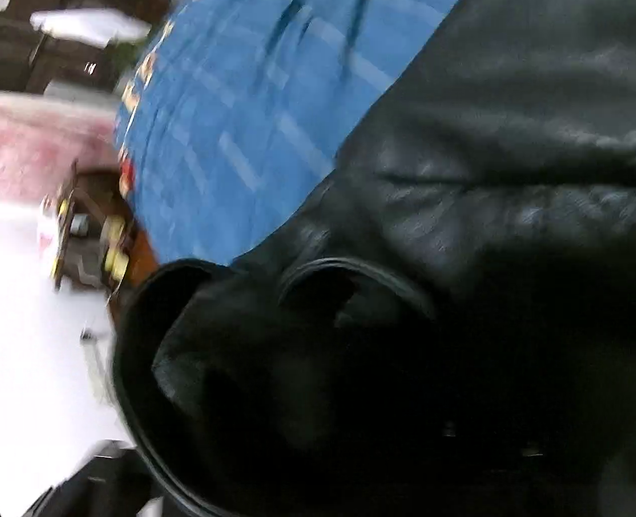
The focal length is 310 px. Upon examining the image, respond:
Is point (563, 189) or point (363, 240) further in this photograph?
point (363, 240)

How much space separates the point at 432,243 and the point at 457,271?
14 millimetres

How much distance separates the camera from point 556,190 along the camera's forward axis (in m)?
0.083

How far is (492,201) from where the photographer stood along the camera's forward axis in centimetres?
9.7

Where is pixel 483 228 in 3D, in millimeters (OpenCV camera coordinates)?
(57, -11, 96)

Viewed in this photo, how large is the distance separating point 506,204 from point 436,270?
0.036 metres

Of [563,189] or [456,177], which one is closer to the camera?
[563,189]

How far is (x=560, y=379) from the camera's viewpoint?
0.075m

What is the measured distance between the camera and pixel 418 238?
111 mm

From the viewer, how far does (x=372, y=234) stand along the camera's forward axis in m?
0.120

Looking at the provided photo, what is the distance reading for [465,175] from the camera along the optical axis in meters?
0.105

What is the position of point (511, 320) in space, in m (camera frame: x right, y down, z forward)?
(0.066, 0.020, 0.088)

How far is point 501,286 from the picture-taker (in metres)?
0.092

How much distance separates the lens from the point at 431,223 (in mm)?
109

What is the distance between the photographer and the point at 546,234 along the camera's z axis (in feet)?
0.273

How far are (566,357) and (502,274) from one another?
0.125 ft

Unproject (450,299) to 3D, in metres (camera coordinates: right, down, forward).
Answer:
(0.047, 0.014, 0.101)

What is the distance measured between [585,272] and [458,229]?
0.161 ft
